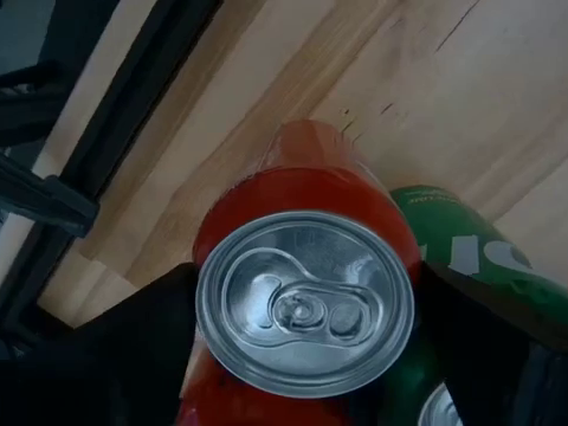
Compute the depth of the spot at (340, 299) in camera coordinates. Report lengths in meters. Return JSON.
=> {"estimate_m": 0.091}
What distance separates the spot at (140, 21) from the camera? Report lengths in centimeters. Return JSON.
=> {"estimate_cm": 17.2}
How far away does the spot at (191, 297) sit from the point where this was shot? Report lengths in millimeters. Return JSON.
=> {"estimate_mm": 94}
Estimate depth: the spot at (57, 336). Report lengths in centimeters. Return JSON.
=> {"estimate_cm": 24.2}
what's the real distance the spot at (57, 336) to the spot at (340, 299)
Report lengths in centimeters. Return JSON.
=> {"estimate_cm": 23.0}
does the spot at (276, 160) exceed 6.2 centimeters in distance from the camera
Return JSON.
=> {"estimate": true}
